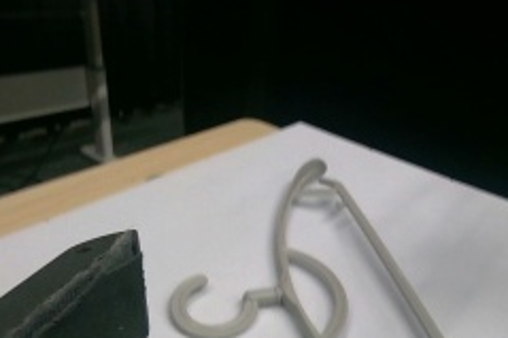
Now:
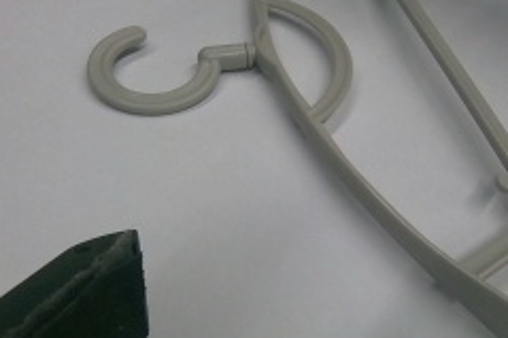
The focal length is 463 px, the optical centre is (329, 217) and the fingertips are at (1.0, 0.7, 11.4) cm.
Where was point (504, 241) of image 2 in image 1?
out of view
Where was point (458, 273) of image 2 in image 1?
out of view
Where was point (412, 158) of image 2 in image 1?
out of view
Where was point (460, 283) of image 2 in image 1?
out of view
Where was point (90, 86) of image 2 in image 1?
[170, 318]
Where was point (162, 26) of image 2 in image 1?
[219, 273]
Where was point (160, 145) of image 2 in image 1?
out of view
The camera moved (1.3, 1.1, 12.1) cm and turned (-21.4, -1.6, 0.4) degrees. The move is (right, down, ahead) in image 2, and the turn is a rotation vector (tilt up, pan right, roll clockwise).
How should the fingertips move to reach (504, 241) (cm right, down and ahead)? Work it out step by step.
Match in image 1: out of view, so can't triangulate
Estimated depth ≈ 20.2 cm
Right of the camera = (x − centre x) × depth / focal length = (504 − 329) × 20.2 / 463 = 7.6 cm
Down from the camera = (y − centre y) × depth / focal length = (241 − 217) × 20.2 / 463 = 1.0 cm
Offset = (right, down, depth) − fingertips = (7.6, 1.0, 20.2) − (1.0, 0.7, 11.4) = (6.6, 0.3, 8.8) cm
Between the fingers? no
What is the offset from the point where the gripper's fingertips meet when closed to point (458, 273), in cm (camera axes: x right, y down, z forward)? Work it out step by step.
Match in image 1: out of view, so can't triangulate
Estimated depth ≈ 18.4 cm
Right of the camera = (x − centre x) × depth / focal length = (458 − 329) × 18.4 / 463 = 5.1 cm
Down from the camera = (y − centre y) × depth / focal length = (273 − 217) × 18.4 / 463 = 2.2 cm
Offset = (right, down, depth) − fingertips = (5.1, 2.2, 18.4) − (1.0, 0.7, 11.4) = (4.1, 1.5, 7.0) cm
Between the fingers? no
